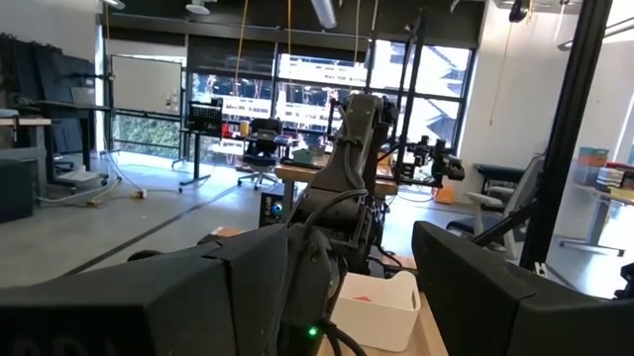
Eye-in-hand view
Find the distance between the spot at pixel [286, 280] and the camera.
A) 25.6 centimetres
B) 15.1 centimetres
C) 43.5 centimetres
A
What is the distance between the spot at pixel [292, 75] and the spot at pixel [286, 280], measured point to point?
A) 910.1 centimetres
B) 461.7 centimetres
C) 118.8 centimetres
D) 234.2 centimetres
B
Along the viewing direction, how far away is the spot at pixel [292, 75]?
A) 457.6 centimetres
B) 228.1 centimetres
A
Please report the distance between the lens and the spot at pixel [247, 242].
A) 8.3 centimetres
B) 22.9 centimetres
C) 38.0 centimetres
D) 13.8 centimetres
A
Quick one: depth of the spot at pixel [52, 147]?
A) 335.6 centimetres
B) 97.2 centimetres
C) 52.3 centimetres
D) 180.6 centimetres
A
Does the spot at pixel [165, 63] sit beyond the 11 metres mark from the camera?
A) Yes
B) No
B
